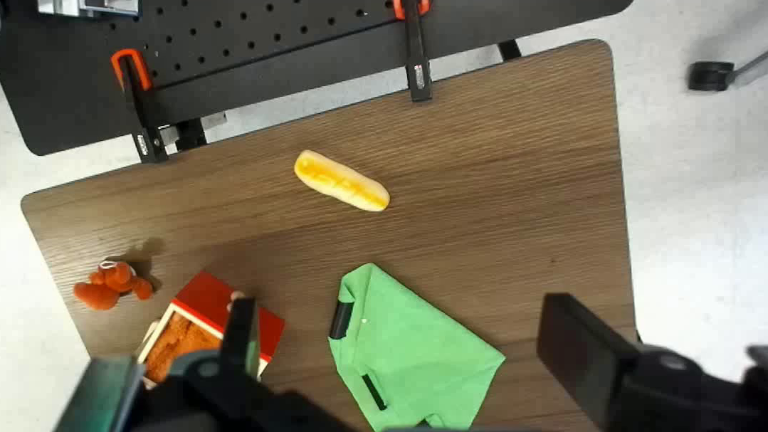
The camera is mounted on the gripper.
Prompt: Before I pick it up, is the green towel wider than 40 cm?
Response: no

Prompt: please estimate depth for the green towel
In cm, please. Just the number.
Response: 57

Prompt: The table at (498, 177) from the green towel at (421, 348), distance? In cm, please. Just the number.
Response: 20

